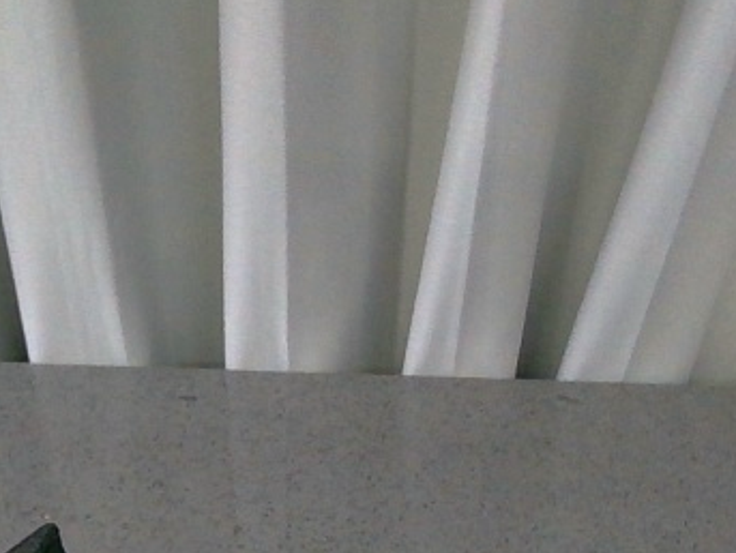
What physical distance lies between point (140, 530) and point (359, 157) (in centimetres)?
27.4

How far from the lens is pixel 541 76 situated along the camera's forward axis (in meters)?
0.53

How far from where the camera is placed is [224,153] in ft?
1.81

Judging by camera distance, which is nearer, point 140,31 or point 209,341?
point 140,31

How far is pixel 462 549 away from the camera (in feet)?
1.57

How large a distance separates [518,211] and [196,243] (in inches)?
9.02

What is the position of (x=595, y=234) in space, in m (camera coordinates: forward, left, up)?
(0.612, -0.159, 0.028)

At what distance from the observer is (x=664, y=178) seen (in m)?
0.56

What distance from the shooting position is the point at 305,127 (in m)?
0.55

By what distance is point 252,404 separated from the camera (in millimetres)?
608

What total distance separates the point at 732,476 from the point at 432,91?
1.030ft

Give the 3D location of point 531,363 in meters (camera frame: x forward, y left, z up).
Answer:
(0.672, -0.127, -0.069)

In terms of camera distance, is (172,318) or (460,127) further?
(172,318)

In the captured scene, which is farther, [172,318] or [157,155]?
[172,318]

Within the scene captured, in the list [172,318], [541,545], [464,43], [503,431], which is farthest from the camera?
[172,318]

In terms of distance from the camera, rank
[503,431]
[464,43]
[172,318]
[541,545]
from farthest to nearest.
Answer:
[172,318] → [503,431] → [464,43] → [541,545]

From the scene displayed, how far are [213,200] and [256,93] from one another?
105mm

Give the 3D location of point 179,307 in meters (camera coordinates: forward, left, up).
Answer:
(0.652, 0.144, -0.024)

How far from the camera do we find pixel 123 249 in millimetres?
600

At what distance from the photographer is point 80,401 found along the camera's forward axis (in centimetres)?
60.1

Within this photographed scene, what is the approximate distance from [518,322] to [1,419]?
0.37 m

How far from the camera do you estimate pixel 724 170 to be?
0.57 m

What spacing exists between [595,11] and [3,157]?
0.38 m
